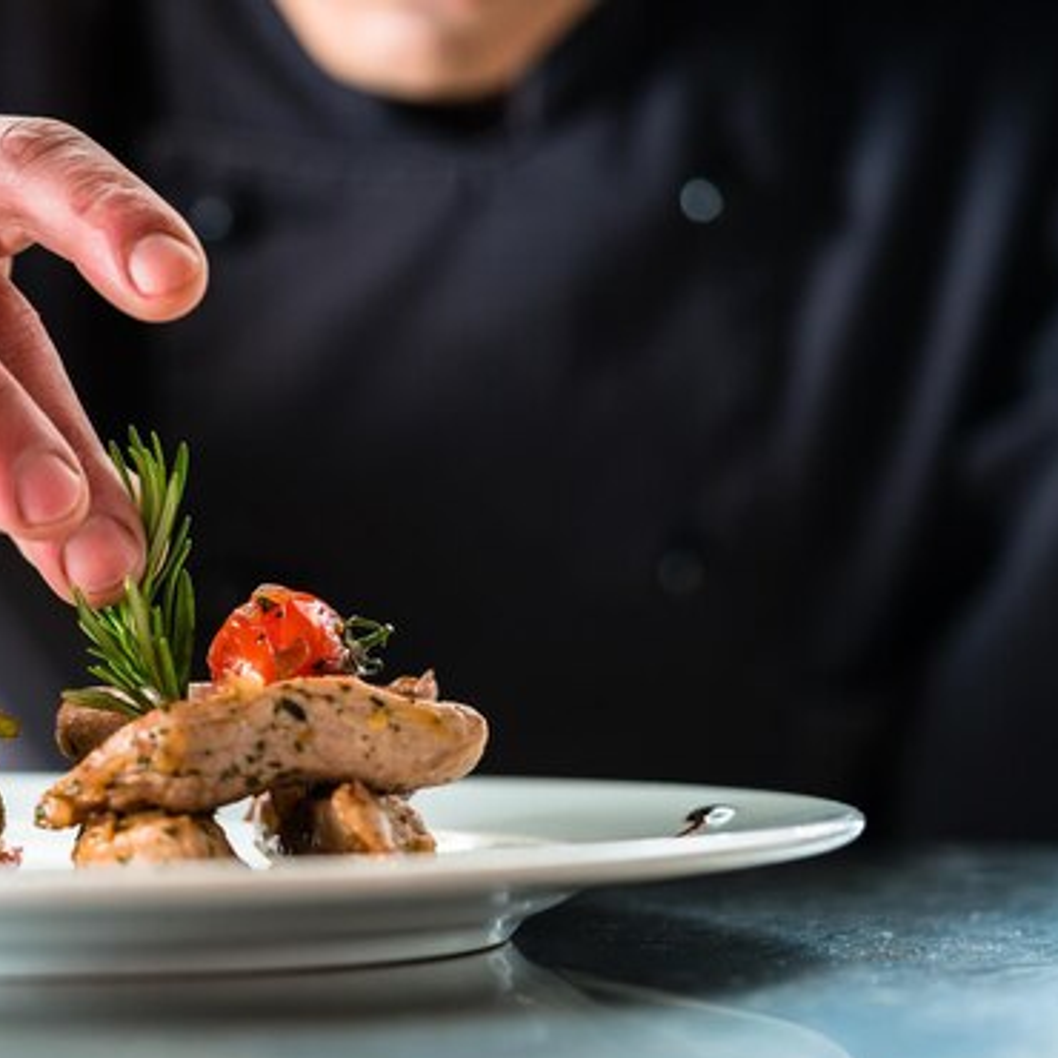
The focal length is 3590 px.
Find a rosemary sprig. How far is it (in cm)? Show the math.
Pixel: (150, 599)
Opposite edges: (132, 716), (161, 441)
Apparent span = √((161 − 132)² + (716 − 441)²) = 277 px
Real span ≈ 5.7 cm
Distance from the camera = focal length × real span / apparent span = 3590 × 5.7 / 277 = 73.9 cm
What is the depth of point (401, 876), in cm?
56.9
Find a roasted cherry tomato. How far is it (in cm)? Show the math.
Pixel: (278, 639)
Opposite edges: (207, 650), (341, 633)
Apparent span = √((341 − 207)² + (650 − 633)²) = 135 px
Real span ≈ 2.8 cm
Distance from the camera = focal length × real span / apparent span = 3590 × 2.8 / 135 = 74.5 cm
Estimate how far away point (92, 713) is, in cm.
71.3
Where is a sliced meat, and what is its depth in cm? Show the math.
Pixel: (270, 747)
Opposite edges: (47, 793), (481, 719)
Apparent span = √((481 − 47)² + (793 − 719)²) = 440 px
Real span ≈ 7.9 cm
Distance from the camera = focal length × real span / apparent span = 3590 × 7.9 / 440 = 64.5 cm
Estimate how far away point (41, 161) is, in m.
0.741
